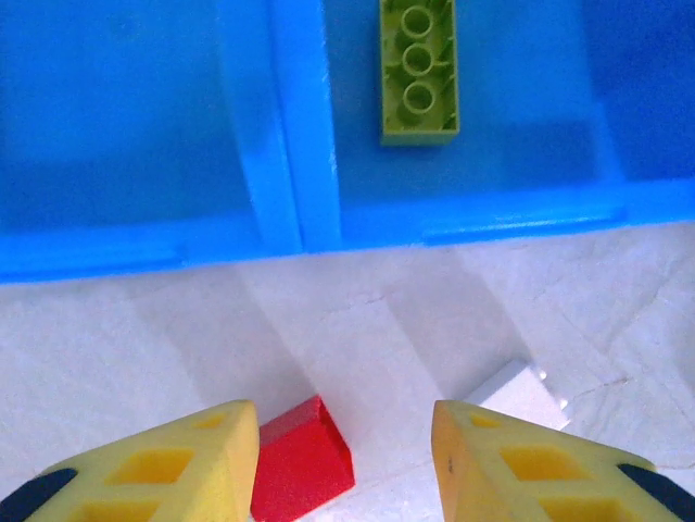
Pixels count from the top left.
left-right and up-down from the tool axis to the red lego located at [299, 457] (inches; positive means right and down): (-0.7, 2.7)
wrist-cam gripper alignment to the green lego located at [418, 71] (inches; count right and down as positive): (1.3, -2.6)
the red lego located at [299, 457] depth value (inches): 6.5
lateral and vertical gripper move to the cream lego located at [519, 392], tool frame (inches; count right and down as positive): (3.1, 2.4)
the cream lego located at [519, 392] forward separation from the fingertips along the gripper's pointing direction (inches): 2.9
